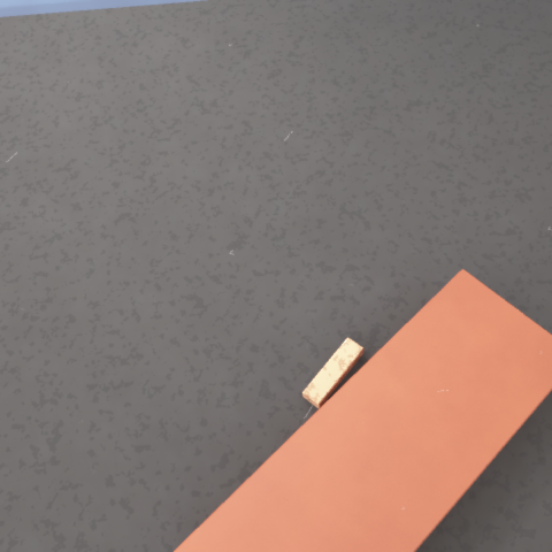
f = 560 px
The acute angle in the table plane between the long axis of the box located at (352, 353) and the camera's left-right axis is 50°.
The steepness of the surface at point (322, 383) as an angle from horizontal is 0°.
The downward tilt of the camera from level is 59°.
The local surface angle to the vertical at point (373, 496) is 90°.
